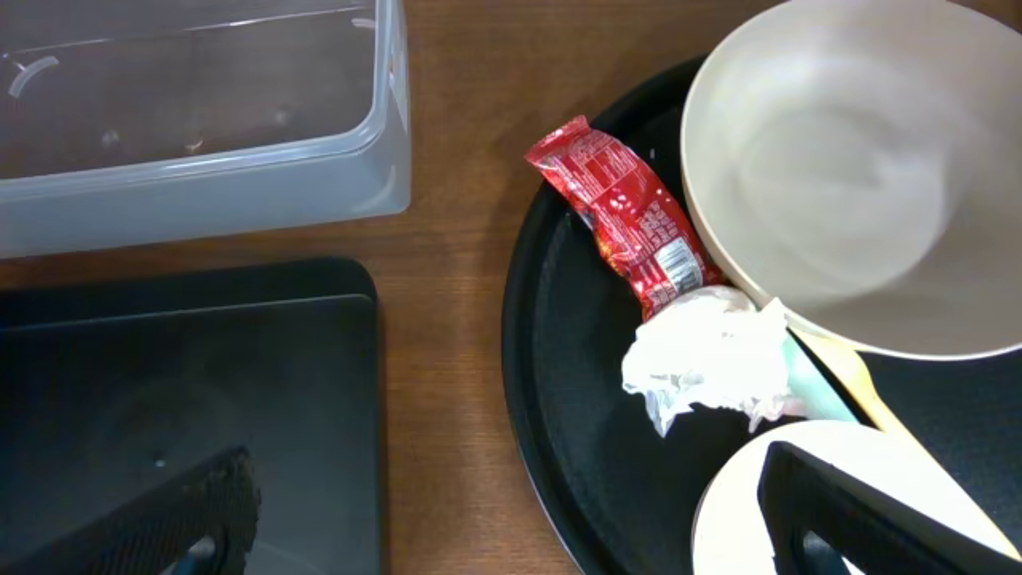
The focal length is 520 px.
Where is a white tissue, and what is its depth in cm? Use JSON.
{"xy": [705, 358], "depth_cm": 24.7}
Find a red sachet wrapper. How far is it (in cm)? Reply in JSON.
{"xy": [601, 176], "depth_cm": 27.5}
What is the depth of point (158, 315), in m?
0.302
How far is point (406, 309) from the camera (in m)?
0.297
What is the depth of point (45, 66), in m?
0.366
